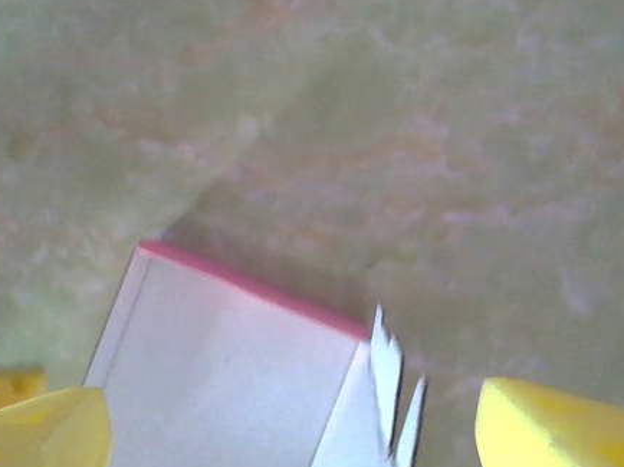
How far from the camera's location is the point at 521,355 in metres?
0.305

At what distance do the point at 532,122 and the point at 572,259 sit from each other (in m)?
0.075

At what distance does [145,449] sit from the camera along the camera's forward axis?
0.322 metres

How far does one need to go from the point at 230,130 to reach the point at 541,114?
0.557 feet

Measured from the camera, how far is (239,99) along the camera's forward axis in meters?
0.315

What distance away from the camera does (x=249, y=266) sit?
1.037 feet

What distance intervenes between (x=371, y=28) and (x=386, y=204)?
0.099 metres

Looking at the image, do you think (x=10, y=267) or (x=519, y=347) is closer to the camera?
(x=519, y=347)

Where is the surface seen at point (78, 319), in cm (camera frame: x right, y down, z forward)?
(-13.7, 5.0, 32.5)

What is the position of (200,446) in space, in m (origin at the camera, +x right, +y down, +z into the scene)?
(-0.063, 0.119, 0.320)

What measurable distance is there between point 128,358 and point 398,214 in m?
0.174

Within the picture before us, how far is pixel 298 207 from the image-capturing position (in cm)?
31.3

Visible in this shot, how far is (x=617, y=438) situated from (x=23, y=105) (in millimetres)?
346

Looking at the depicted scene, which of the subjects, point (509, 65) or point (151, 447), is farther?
point (151, 447)

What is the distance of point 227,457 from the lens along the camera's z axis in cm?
31.9

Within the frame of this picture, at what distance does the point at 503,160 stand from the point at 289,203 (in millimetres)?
118

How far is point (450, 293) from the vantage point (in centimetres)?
30.7

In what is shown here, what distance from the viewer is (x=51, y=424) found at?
77 mm

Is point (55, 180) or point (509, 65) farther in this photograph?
point (55, 180)

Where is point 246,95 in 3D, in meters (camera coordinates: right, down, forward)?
(-0.038, -0.079, 0.314)

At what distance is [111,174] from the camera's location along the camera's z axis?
322 mm
